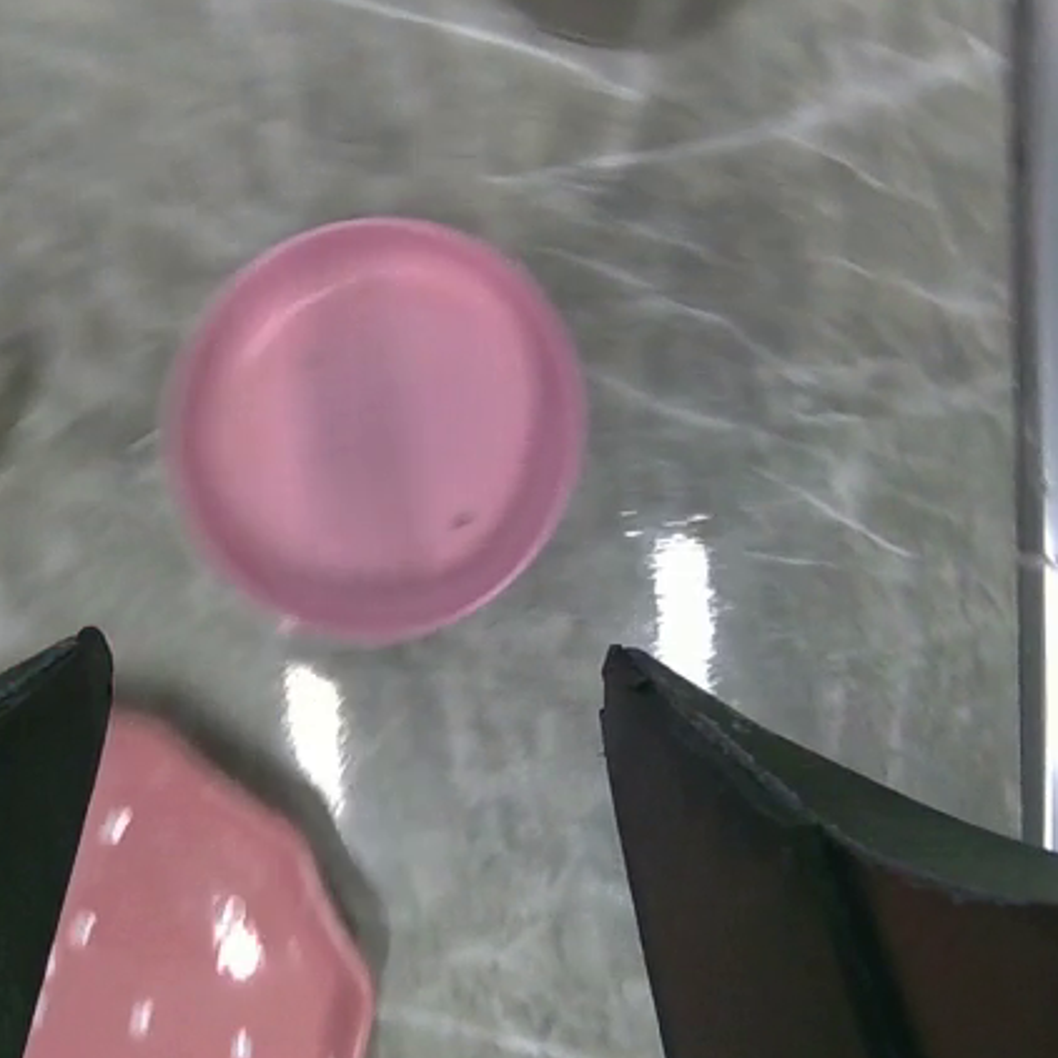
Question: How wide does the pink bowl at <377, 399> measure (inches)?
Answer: 4.4 inches

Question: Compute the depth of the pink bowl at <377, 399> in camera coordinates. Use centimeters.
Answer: 28.2 centimeters

